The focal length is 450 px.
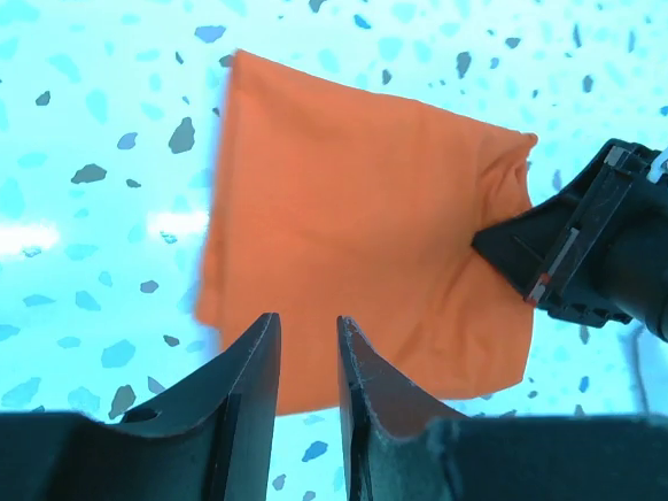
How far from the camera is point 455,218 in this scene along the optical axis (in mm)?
324

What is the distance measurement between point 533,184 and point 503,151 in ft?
0.227

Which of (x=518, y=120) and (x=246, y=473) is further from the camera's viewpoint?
(x=518, y=120)

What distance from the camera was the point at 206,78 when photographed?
0.930 feet

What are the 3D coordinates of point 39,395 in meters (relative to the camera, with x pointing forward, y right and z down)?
(0.245, -0.163, 0.081)

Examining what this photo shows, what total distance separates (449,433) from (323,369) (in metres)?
0.275

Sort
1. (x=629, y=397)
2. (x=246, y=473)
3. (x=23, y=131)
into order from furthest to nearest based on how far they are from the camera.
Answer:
(x=629, y=397), (x=23, y=131), (x=246, y=473)

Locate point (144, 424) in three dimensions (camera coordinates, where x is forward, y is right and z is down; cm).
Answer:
(6.4, -2.7, 2.5)

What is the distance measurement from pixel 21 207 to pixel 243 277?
129 millimetres

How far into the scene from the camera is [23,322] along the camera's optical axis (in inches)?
9.58

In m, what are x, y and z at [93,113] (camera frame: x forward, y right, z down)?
(0.259, -0.141, -0.080)

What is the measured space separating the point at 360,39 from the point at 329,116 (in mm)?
77

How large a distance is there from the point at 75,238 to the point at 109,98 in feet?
0.279

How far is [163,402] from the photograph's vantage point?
0.256ft

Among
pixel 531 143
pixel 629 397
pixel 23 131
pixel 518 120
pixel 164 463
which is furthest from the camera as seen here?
pixel 629 397

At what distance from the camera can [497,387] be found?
13.13 inches

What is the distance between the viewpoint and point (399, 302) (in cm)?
31.8

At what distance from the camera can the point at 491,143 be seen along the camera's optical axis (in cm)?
32.8

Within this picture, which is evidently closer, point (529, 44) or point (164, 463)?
point (164, 463)

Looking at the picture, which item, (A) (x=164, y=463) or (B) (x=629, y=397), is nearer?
(A) (x=164, y=463)

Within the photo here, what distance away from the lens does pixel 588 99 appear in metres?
0.410

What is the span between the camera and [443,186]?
0.318 metres

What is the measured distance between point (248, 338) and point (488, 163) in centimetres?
26.6
